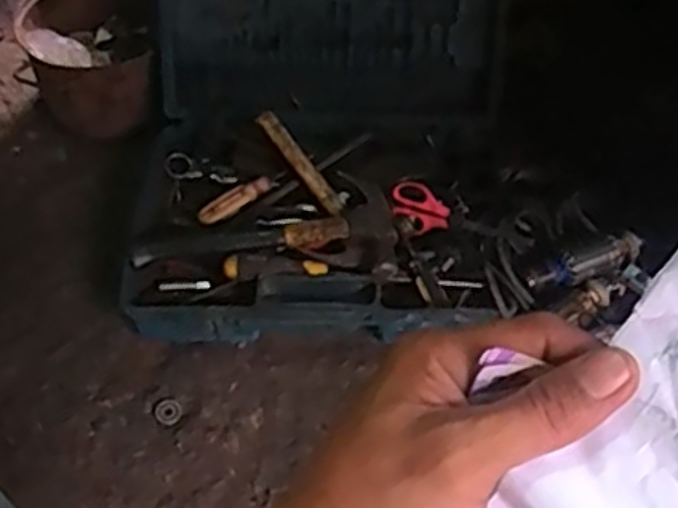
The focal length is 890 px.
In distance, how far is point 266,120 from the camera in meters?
1.026

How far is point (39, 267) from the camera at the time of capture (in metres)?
1.062

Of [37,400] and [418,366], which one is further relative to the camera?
[37,400]

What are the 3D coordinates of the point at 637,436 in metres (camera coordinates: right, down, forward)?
(0.095, 0.058, 0.287)

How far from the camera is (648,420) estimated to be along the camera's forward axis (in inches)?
11.24

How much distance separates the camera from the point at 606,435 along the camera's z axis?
289 mm

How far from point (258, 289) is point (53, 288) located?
0.248 m

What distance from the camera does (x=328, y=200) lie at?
39.49 inches

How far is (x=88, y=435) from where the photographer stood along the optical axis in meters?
0.908

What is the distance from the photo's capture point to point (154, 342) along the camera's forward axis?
999mm

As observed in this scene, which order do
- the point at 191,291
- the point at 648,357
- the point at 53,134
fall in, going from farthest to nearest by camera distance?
the point at 53,134 → the point at 191,291 → the point at 648,357

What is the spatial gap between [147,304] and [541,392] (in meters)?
0.738

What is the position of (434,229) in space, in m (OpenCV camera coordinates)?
(0.105, -0.028, 0.982)

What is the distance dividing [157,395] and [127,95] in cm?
41.0

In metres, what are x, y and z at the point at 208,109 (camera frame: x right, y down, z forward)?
(-0.160, -0.178, 1.088)

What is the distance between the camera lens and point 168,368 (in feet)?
3.174

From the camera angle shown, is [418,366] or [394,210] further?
[394,210]

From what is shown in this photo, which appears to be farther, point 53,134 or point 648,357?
point 53,134

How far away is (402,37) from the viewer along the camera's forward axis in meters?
1.067

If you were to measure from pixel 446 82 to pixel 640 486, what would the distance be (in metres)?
0.845

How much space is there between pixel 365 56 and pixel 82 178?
0.390m

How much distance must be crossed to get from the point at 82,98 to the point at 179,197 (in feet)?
0.589

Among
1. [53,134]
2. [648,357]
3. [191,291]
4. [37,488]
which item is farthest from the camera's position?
[53,134]
